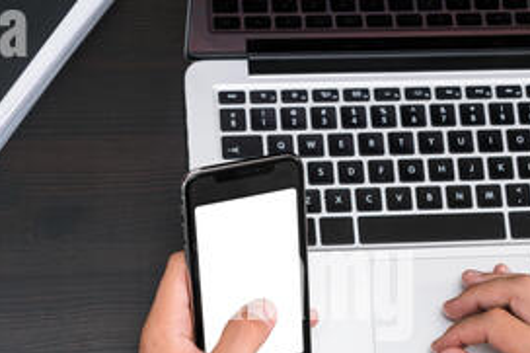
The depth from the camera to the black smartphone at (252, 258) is 73 centimeters.
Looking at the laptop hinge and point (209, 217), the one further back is the laptop hinge.
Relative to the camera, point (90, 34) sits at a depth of 84 centimeters.
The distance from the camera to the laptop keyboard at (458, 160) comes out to 81 centimeters.
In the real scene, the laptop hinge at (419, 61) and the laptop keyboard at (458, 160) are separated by 7 centimeters, point to point.
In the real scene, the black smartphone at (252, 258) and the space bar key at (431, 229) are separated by 14 centimeters, point to point.
